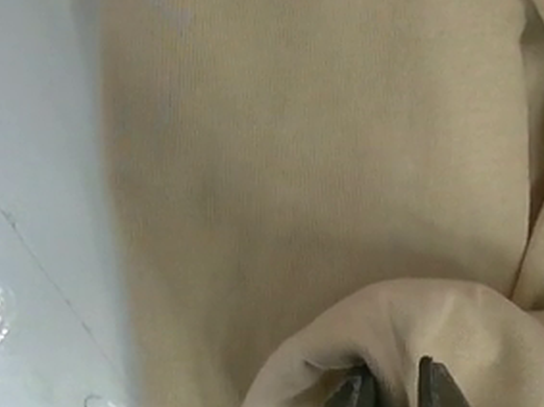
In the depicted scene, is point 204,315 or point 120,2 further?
point 204,315

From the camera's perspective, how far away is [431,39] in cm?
16.0

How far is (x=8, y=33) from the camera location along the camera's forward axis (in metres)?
0.157

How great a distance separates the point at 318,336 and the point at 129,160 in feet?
0.170

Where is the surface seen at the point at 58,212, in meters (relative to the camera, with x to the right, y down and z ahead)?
(-0.044, 0.002, 0.167)

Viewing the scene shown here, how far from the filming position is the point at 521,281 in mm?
183

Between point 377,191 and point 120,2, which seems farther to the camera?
point 377,191

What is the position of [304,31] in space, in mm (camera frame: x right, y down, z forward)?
(7, -34, 156)

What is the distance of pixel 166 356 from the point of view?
0.175 metres

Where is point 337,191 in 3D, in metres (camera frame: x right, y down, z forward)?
(0.015, -0.003, 0.169)

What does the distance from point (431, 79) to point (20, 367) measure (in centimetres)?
11.0

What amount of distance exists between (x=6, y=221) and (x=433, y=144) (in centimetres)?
9.1

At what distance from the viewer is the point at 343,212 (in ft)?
0.559

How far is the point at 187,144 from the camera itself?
0.160 metres

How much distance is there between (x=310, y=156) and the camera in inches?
6.52

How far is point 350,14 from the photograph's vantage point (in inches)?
6.16

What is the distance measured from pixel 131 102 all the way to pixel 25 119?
0.074 ft

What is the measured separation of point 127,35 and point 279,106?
32mm

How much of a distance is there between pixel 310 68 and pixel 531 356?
8.1 cm

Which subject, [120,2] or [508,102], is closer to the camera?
[120,2]

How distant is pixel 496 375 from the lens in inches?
6.45
